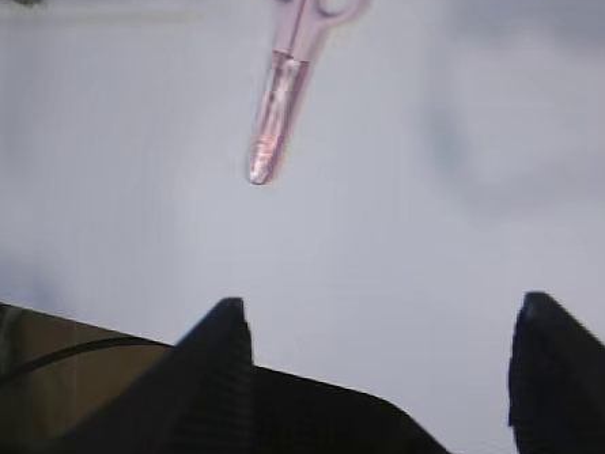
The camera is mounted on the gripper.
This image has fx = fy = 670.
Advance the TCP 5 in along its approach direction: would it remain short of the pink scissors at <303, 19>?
yes
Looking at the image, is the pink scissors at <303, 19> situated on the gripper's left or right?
left
